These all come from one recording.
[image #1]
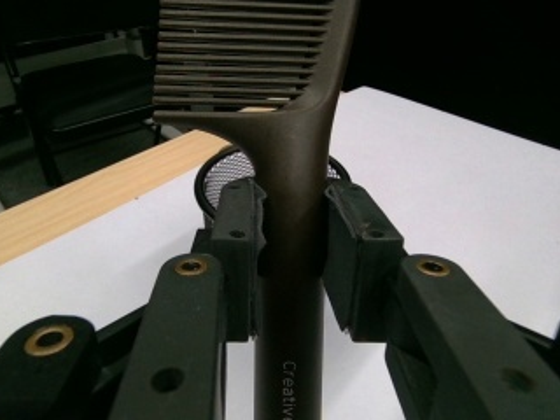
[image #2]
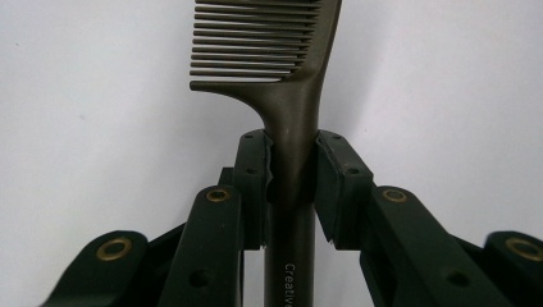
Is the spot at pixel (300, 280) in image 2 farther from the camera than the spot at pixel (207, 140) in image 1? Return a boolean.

false

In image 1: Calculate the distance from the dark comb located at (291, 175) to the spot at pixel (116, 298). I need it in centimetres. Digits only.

21.9

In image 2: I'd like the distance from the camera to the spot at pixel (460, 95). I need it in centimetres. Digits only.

15.4

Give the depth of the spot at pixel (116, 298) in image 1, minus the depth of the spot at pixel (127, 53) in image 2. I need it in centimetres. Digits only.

10.8

